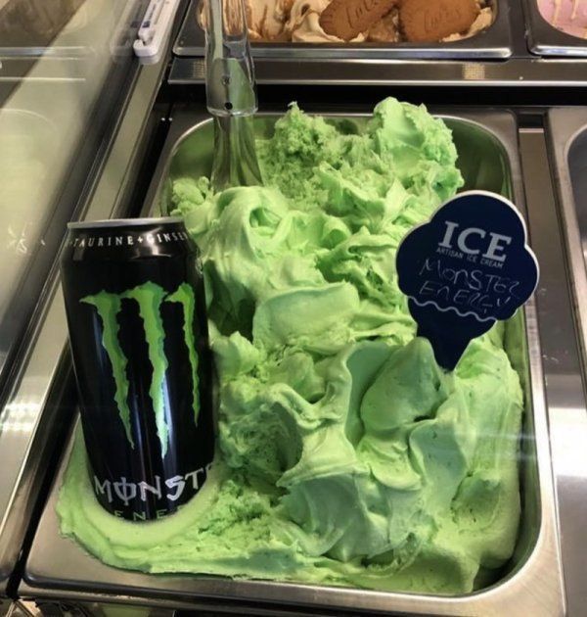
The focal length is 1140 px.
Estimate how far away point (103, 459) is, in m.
0.577
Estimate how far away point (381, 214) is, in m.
0.711
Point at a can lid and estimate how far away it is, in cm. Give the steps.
Location: (123, 222)
Edge pixels: (67, 225), (182, 219)
Size in the image = √((182 - 67)² + (225 - 219)²) = 115 px
Real size ≈ 5.4 cm
Distance = focal length · real size / size in the image = 1140 · 5.4 / 115 = 53.5 cm
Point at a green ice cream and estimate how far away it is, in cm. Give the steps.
Location: (332, 381)
Edge pixels: (328, 581), (343, 122)
Size in the image = √((343 - 328)² + (581 - 122)²) = 459 px
Real size ≈ 24.8 cm
Distance = focal length · real size / size in the image = 1140 · 24.8 / 459 = 61.6 cm
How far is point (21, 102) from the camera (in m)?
0.748
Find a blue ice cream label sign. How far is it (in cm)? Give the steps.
Location: (467, 271)
Edge pixels: (437, 361), (498, 195)
Size in the image = √((498 - 437)² + (361 - 195)²) = 177 px
Real size ≈ 8.4 cm
Distance = focal length · real size / size in the image = 1140 · 8.4 / 177 = 54.1 cm
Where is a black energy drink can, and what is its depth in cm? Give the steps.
Location: (140, 362)
Edge pixels: (125, 221), (155, 515)
Size in the image = √((155 - 125)² + (515 - 221)²) = 296 px
Real size ≈ 14.4 cm
Distance = focal length · real size / size in the image = 1140 · 14.4 / 296 = 55.5 cm
